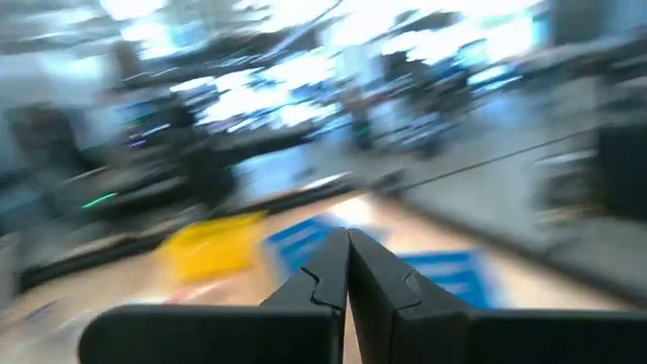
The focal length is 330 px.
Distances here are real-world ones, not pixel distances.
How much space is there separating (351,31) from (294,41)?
0.593 m

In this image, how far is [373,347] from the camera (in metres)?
0.071

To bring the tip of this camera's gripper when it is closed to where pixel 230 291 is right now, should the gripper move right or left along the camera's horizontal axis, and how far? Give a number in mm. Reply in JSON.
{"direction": "left", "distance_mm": 146}

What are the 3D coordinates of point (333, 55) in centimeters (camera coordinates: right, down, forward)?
(12.5, -133.0, 337.3)

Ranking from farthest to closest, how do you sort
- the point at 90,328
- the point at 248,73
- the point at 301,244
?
the point at 248,73
the point at 301,244
the point at 90,328

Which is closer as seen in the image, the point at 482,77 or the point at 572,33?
the point at 572,33

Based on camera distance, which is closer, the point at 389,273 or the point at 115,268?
the point at 389,273

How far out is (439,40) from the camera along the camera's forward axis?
3.321 meters

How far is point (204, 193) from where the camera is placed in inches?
29.25

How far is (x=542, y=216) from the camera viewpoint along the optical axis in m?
1.855

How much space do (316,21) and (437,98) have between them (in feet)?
4.797

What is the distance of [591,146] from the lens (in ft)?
5.524

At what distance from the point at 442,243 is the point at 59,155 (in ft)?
9.065

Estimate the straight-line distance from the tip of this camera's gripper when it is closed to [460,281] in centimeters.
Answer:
30.0

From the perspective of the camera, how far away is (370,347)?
0.073m

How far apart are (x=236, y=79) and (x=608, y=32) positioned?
2.876m

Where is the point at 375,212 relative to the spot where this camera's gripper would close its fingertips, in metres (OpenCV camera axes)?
(0.105, 0.042, 0.589)

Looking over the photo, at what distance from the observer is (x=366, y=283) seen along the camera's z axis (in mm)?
76

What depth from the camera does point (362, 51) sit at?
3.388 m

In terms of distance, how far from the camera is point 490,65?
327.7cm

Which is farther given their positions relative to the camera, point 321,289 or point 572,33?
point 572,33

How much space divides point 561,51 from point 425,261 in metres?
2.965

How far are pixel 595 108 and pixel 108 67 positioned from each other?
3.619 metres

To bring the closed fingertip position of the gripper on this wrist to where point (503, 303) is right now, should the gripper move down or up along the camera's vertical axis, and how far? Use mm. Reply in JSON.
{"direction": "down", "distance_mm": 116}

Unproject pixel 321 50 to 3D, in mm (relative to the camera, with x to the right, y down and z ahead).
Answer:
(11, -1368, 3338)

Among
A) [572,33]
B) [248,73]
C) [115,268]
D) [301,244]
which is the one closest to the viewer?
[301,244]

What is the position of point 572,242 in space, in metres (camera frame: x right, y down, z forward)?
(1.232, 0.283, 1.590)
